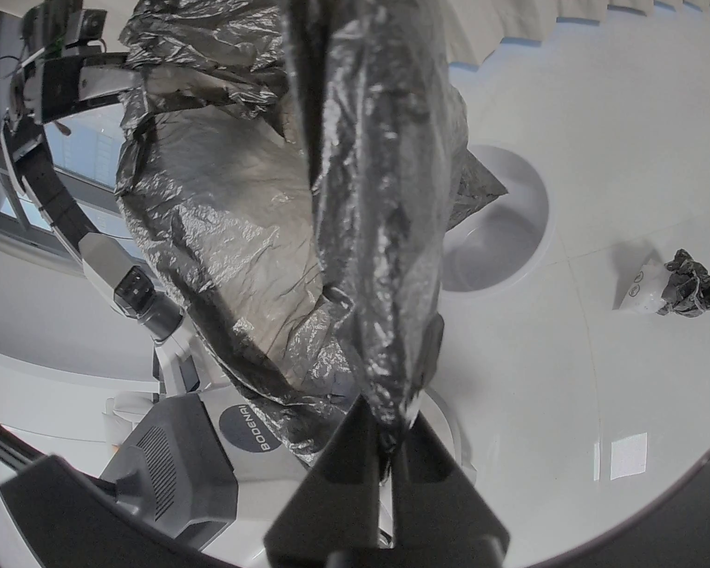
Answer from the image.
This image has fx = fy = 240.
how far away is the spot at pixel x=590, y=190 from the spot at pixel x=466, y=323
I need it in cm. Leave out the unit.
38.7
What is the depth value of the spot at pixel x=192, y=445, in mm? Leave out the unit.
193
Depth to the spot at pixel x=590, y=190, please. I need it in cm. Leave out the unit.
32.3
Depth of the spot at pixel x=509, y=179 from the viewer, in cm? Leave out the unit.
29.4
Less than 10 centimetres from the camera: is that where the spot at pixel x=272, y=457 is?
No.
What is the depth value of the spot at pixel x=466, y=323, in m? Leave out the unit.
0.467
